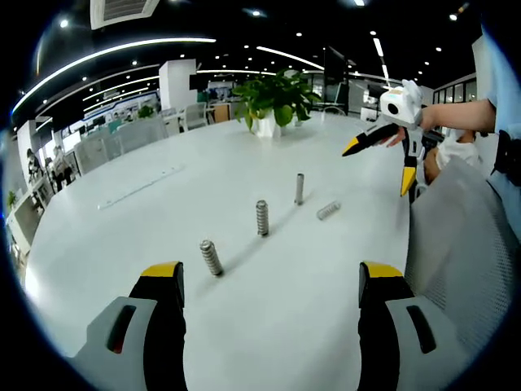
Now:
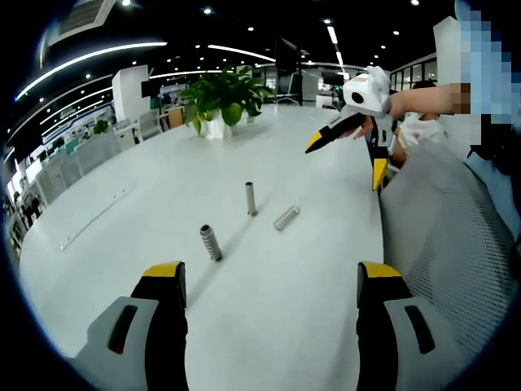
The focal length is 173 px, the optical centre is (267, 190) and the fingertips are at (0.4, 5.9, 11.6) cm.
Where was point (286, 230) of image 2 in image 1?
[326, 221]
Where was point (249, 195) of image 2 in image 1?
[299, 185]
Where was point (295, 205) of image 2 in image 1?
[337, 201]
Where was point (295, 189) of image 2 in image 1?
[337, 187]
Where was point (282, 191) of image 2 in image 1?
[326, 188]
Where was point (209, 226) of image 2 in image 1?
[265, 202]
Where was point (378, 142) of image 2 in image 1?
[409, 152]
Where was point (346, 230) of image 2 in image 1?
[377, 229]
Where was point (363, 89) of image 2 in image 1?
[398, 101]
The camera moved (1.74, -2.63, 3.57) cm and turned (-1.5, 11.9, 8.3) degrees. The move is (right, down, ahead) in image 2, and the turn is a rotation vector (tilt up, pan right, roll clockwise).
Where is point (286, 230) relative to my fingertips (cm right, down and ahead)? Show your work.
In image 1: (326, 221)
Lens distortion: small
Corrected for the turn = (326, 221) rotated by (1.5, -11.9, -8.3) degrees = (291, 209)
Disparity in y = 209 - 230 = -21 px
Pixels from centre = 209 - 190 = 19 px
Depth = (focal length · move down - pixels from centre · move ahead) / disparity = (173 · (-2.63) - 19 · 3.57) / (-21) = (-454.99 - 67.83) / (-21) = -522.82 / (-21) = 24.9 cm
Right of the camera ≈ 2.8 cm
Down from the camera ≈ 5.9 cm
Offset = (right, down, depth) - fingertips = (2.8, 5.9, 24.9) - (0.4, 5.9, 11.6) = (2.4, 0.0, 13.3) cm
Is that point where the fingertips would close? no
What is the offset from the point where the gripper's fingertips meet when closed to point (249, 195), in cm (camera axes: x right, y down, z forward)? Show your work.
In image 1: (299, 185)
Lens distortion: too large to triangulate
Estimated depth ≈ 25.8 cm
Right of the camera ≈ -2.7 cm
Down from the camera ≈ 0.9 cm
Offset = (right, down, depth) - fingertips = (-2.7, 0.9, 25.8) - (0.4, 5.9, 11.6) = (-3.1, -5.0, 14.2) cm
Is that point where the fingertips would close? no
